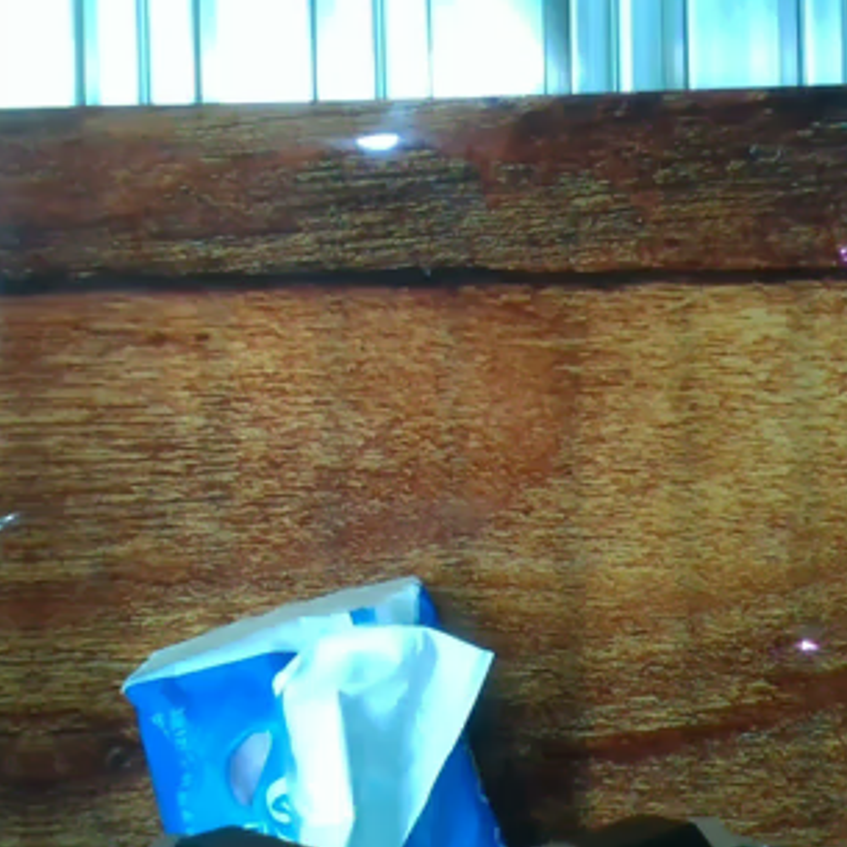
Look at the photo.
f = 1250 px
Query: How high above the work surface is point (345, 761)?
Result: 66 millimeters
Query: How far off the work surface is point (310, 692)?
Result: 56 millimeters
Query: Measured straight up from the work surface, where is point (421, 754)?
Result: 55 millimeters
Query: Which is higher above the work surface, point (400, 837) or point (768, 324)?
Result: Point (400, 837)
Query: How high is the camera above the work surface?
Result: 426 millimeters
